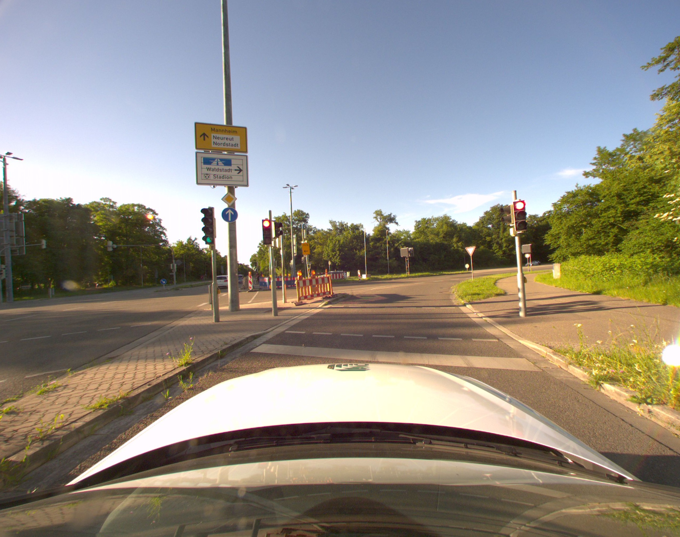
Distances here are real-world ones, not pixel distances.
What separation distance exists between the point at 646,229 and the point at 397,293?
1225 cm

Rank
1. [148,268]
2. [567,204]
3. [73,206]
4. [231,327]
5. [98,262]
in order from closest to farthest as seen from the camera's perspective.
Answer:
1. [231,327]
2. [567,204]
3. [73,206]
4. [98,262]
5. [148,268]

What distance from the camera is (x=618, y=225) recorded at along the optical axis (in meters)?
19.9

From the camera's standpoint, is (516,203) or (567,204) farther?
(567,204)

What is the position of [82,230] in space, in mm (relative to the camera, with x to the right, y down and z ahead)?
(-48286, -6718, 46883)

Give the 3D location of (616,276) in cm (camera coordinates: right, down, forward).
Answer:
(1189, 40, 1113)

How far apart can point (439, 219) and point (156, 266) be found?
80.5m

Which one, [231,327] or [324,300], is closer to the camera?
[231,327]

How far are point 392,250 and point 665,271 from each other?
53.7m

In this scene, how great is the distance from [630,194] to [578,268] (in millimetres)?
12514

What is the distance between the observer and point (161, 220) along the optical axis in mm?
71290

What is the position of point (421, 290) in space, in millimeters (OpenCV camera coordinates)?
(4754, 1447, 15679)

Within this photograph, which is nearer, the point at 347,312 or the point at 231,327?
the point at 231,327

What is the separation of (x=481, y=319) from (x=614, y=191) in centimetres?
2280

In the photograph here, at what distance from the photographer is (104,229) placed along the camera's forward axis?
53346 millimetres

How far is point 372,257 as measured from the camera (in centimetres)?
6480

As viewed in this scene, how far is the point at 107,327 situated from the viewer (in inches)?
308

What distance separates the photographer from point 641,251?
1180 centimetres

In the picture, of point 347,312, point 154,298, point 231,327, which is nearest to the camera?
point 231,327

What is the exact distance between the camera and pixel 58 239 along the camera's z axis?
139 feet

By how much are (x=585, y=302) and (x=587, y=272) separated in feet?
23.1

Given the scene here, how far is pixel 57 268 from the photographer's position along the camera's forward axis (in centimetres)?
4077

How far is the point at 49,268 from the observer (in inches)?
1552
